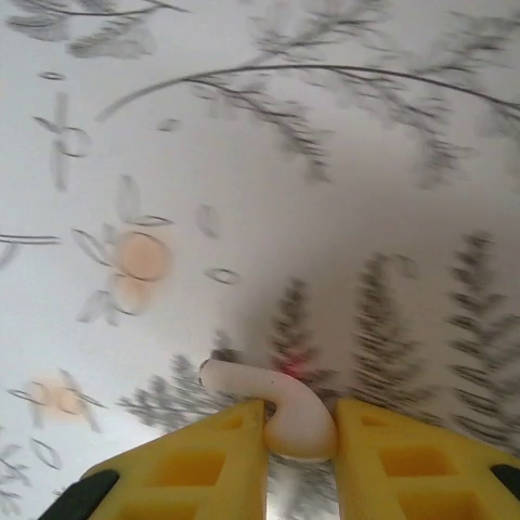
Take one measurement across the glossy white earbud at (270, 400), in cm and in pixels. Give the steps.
Physical size: about 3.0 cm
Endpoints: (229, 362), (331, 457)
Apparent size = sqrt((331 - 229)^2 + (457 - 362)^2) = 139 px
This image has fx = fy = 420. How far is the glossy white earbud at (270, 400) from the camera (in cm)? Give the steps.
Depth = focal length * physical size / apparent size = 420 * 3.0 / 139 = 9.1 cm
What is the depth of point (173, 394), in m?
0.100
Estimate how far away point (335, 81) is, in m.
0.083
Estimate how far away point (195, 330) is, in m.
0.096
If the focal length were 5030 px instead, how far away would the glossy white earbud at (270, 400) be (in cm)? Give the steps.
Depth = focal length * physical size / apparent size = 5030 * 3.0 / 139 = 108.6 cm
